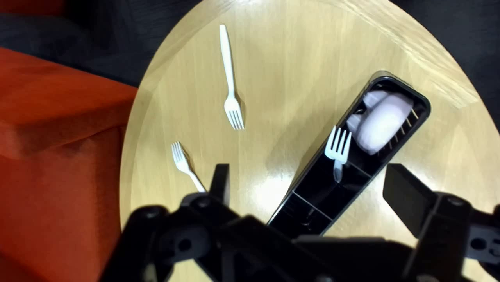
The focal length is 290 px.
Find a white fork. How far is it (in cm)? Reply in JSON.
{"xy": [231, 105], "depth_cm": 44.2}
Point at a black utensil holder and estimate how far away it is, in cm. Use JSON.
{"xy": [318, 198], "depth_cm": 35.0}
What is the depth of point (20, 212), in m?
0.993
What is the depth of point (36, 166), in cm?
86.9
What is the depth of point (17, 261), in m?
1.119
